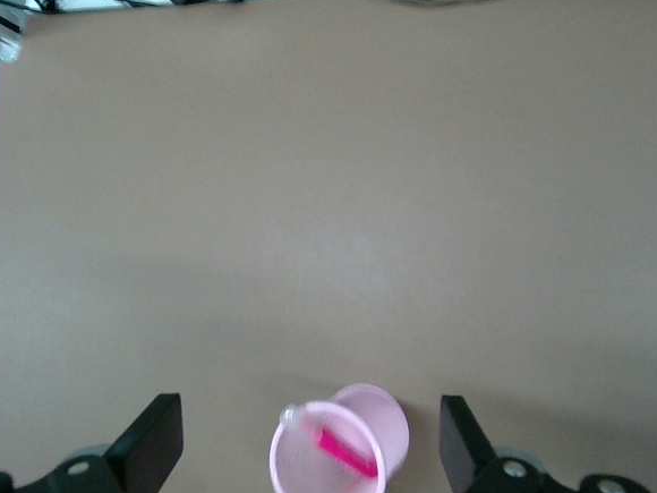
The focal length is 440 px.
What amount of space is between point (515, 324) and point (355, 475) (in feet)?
0.626

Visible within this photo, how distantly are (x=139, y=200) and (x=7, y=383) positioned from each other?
12.20 inches

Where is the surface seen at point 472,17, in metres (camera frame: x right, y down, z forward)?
(0.137, -0.218, 0.415)

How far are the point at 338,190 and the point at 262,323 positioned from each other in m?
0.158

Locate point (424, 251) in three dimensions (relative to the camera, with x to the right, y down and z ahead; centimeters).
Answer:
(8.9, 0.4, 40.5)

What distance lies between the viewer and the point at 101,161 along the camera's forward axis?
571 mm

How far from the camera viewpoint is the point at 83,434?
0.525 m

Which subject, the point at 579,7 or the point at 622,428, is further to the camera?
the point at 579,7

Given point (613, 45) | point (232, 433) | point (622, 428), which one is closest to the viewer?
point (622, 428)

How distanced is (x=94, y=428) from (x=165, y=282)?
19.8 cm

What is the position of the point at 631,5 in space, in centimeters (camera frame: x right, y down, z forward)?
(25.5, -20.3, 36.5)

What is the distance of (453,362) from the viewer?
0.382 meters

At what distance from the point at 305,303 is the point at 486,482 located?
1.146 ft

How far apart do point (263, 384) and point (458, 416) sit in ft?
1.136

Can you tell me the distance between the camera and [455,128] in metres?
0.408

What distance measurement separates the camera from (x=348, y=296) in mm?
426

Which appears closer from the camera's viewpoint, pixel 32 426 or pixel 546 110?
pixel 546 110

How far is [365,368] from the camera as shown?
41.1 centimetres

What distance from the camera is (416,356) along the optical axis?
395 mm

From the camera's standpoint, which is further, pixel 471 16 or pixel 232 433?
pixel 232 433

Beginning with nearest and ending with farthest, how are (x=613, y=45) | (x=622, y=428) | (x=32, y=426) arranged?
(x=622, y=428) < (x=613, y=45) < (x=32, y=426)

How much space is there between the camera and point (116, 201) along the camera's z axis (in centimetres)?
55.4

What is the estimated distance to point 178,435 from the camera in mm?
150
